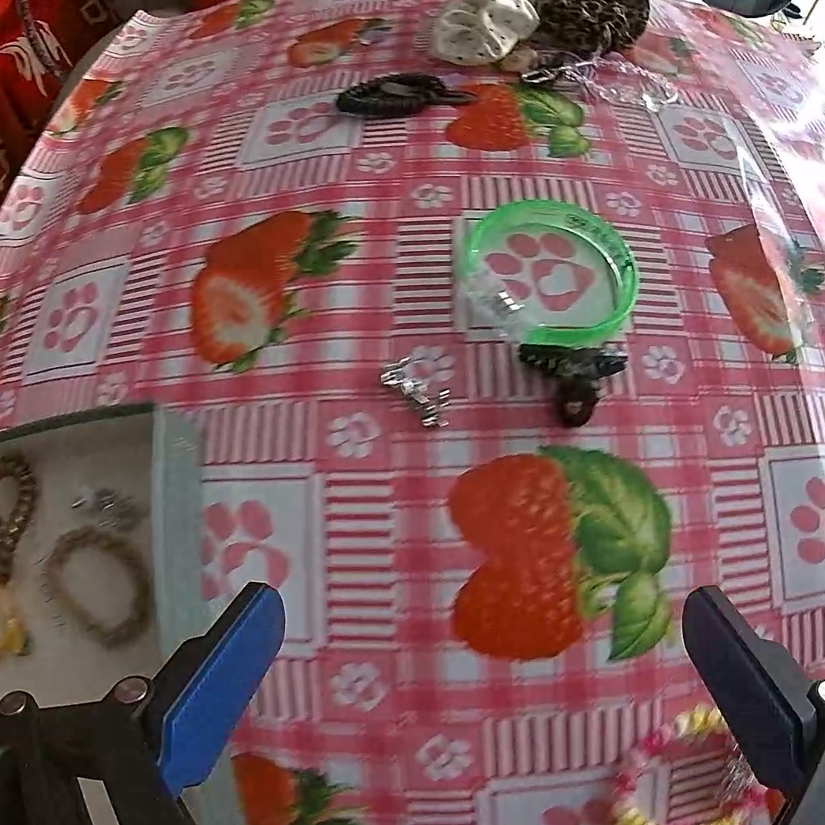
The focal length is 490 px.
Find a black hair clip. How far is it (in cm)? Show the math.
Pixel: (579, 369)
Endpoints: (568, 426), (573, 348)
Span in pixels = sqrt((573 - 568)^2 + (426 - 348)^2) = 78 px
Actual span: about 3.0 cm
Distance from the camera = focal length * actual span / span in pixels = 490 * 3.0 / 78 = 18.8 cm
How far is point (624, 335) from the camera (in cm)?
20.0
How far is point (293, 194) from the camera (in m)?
0.215
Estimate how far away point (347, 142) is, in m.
0.226
